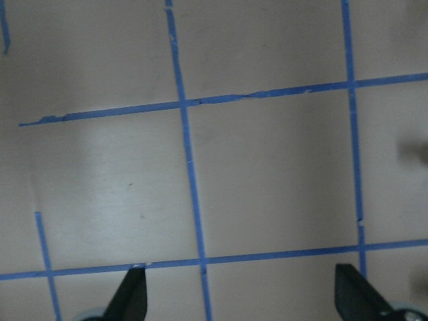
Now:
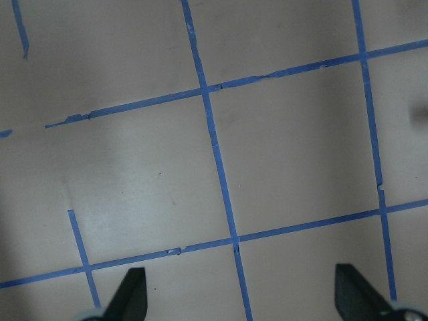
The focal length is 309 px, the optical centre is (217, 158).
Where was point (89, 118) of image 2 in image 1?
[63, 120]
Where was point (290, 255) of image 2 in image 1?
[258, 284]
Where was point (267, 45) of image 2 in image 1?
[252, 63]
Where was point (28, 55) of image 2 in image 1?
[9, 52]
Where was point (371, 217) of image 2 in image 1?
[348, 252]
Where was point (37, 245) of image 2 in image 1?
[2, 244]
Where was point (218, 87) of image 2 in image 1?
[197, 102]
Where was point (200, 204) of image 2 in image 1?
[169, 220]
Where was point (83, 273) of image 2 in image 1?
[45, 277]
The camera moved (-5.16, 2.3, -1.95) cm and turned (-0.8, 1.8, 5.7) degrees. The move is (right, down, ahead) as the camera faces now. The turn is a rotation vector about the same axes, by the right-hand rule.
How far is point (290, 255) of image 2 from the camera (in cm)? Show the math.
Same point in image 1: (258, 284)
Lens distortion: small
With the camera's turn undone = (258, 284) rotated by (0.8, -1.8, -5.7) degrees = (260, 274)
Shift in x = 260 − 290 = -30 px
Pixels from centre = 260 − 217 = 43 px
Depth = (focal length × move right − pixels from centre × move ahead) ÷ shift = (309 × (-5.16) − 43 × (-1.95)) ÷ (-30) = (-1594.44 − (-83.85)) ÷ (-30) = -1510.59 ÷ (-30) = 50.4 cm
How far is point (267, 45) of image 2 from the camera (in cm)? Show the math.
Same point in image 1: (252, 63)
Lens distortion: small
With the camera's turn undone = (252, 63) rotated by (0.8, -1.8, -5.7) degrees = (233, 56)
Shift in x = 233 − 267 = -34 px
Pixels from centre = 233 − 217 = 16 px
Depth = (focal length × move right − pixels from centre × move ahead) ÷ shift = (309 × (-5.16) − 16 × (-1.95)) ÷ (-34) = (-1594.44 − (-31.2)) ÷ (-34) = -1563.24 ÷ (-34) = 46.0 cm
